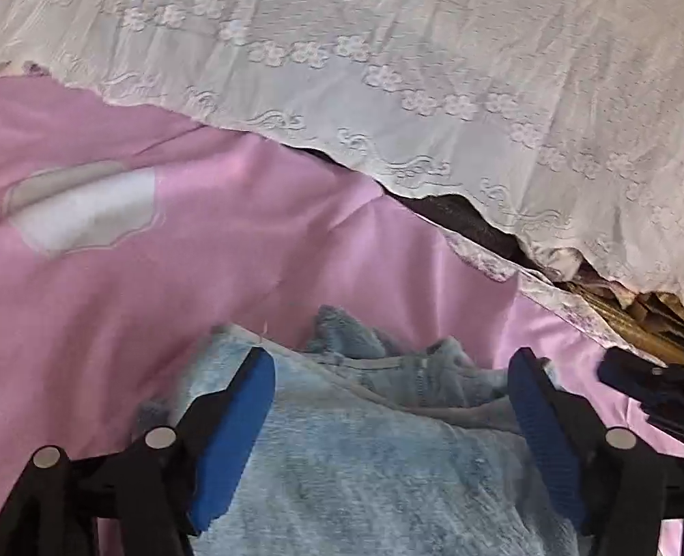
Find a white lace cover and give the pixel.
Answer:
(394, 7)

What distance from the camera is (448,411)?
0.957 feet

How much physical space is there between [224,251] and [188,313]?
3.49 inches

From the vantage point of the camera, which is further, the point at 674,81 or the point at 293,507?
the point at 674,81

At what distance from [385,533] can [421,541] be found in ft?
0.07

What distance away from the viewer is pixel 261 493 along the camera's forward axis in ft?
0.56

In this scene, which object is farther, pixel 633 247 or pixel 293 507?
pixel 633 247

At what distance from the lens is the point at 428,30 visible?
49.7 centimetres

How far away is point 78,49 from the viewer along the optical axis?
0.47m

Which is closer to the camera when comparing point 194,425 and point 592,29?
point 194,425

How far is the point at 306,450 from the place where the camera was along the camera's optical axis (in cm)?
19.5

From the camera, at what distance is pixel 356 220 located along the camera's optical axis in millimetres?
466

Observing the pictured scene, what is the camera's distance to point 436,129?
56.9 centimetres

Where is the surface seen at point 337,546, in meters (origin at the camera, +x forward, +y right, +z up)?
(0.165, -0.006, -0.123)

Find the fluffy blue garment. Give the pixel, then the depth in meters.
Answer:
[381, 519], 0.185 meters

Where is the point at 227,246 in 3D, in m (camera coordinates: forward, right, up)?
(0.355, -0.100, 0.026)

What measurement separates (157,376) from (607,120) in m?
0.66

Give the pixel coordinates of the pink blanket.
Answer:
[19, 348]

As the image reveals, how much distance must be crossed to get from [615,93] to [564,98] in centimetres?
8.8

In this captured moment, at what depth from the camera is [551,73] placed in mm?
505
